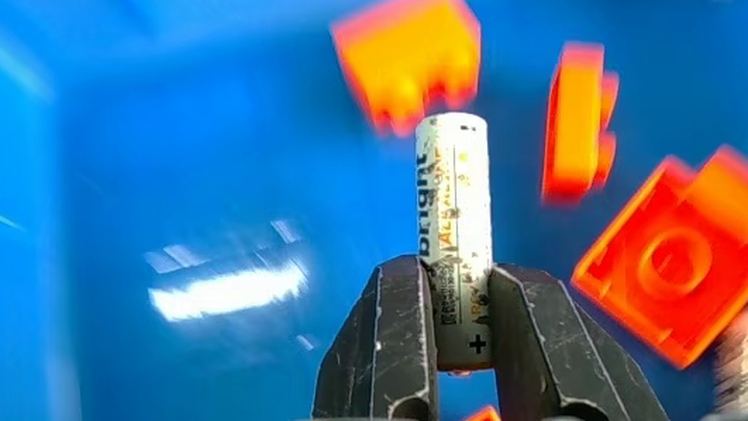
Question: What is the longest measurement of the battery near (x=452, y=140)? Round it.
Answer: It comes to about 5 cm.

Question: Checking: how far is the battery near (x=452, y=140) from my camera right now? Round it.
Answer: It's about 11 cm away.

